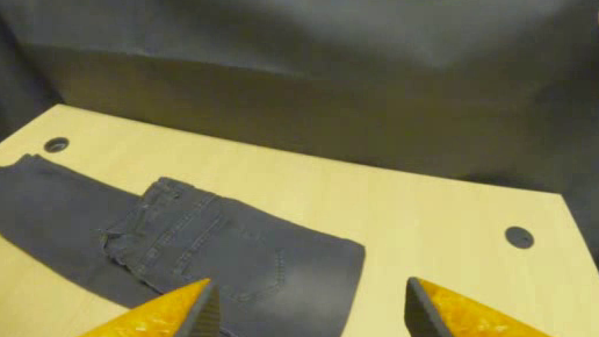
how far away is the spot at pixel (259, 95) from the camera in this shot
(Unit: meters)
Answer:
0.585 m
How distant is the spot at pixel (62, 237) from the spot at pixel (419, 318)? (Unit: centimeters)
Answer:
47.9 cm
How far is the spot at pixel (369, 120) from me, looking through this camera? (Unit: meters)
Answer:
0.573 m
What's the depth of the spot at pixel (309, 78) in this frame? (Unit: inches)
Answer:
21.3 in
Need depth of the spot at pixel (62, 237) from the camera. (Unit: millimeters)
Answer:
428 mm
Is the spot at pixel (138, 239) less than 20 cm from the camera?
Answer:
no
